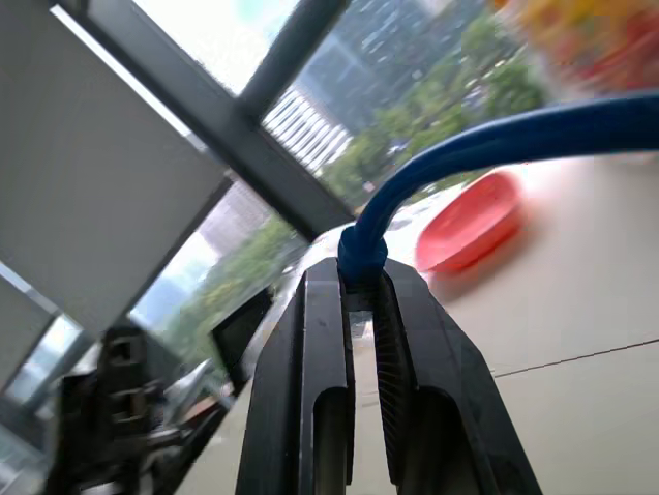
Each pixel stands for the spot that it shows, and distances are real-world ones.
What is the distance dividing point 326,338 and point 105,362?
238 mm

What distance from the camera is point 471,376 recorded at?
0.06 metres

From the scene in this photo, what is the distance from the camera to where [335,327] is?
0.229 feet

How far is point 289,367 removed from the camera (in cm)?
6.4

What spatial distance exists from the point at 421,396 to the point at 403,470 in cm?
1.6

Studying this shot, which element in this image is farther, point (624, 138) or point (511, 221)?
point (511, 221)

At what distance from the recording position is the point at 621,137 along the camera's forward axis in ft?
0.16

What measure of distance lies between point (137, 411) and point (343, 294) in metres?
0.23

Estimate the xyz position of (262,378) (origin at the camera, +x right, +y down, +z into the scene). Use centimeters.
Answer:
(-1.1, 2.1, 6.4)

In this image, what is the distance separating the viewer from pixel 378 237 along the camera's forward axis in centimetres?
7.9

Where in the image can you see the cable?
(496, 138)

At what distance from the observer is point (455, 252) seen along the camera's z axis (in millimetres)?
531

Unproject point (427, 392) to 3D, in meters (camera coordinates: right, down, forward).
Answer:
(0.015, 0.022, 0.061)

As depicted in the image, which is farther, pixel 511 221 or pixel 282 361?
pixel 511 221

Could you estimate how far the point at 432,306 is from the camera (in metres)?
0.07

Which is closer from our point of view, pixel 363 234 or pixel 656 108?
pixel 656 108

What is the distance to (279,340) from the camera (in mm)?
70

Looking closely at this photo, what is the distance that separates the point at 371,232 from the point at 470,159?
0.02 meters
